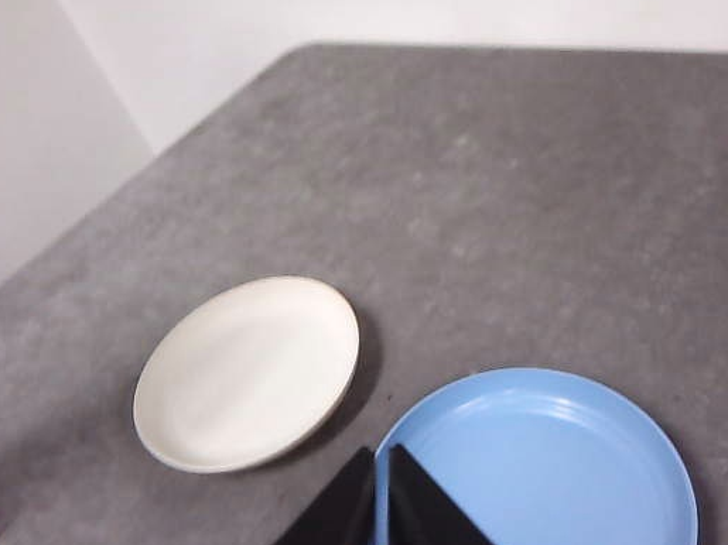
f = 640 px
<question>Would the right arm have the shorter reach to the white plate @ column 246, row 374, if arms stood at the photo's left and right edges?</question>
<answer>no</answer>
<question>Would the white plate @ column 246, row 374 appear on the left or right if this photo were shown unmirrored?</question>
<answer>left</answer>
